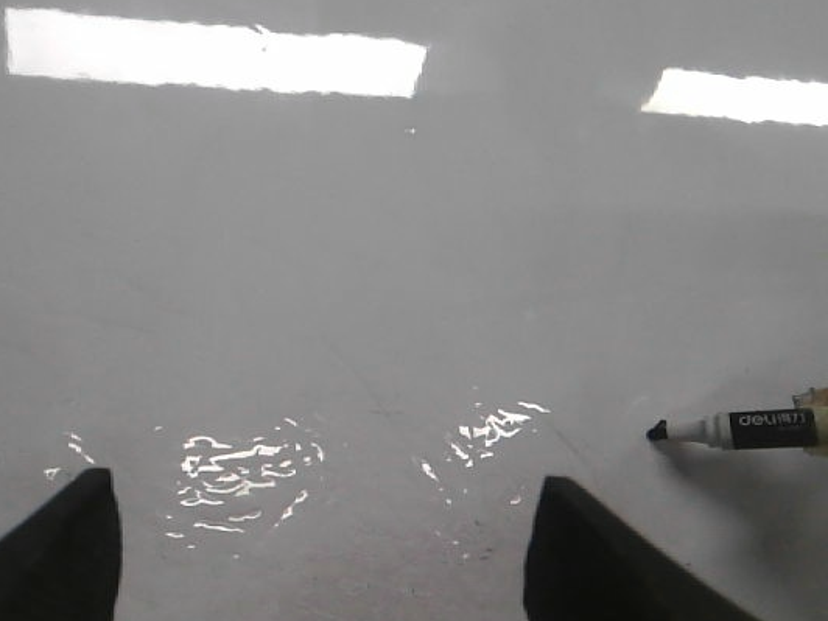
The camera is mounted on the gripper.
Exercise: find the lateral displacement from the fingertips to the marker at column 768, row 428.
15.2 centimeters to the right
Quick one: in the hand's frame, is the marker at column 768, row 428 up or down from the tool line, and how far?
6.0 centimeters down
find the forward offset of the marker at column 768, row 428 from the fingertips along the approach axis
13.5 centimeters
